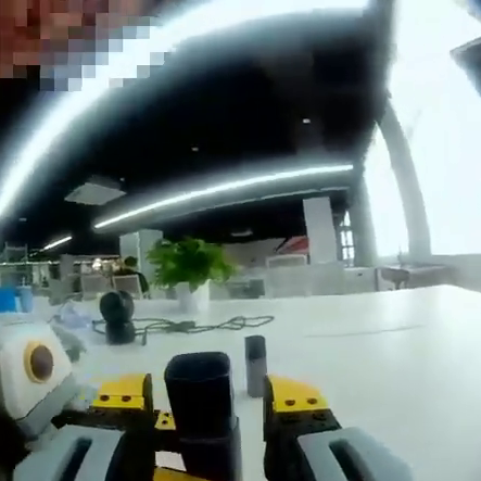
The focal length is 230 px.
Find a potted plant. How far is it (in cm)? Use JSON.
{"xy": [188, 263], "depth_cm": 89.0}
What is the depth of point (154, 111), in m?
2.174
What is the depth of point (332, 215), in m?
4.848
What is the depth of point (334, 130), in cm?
258.7
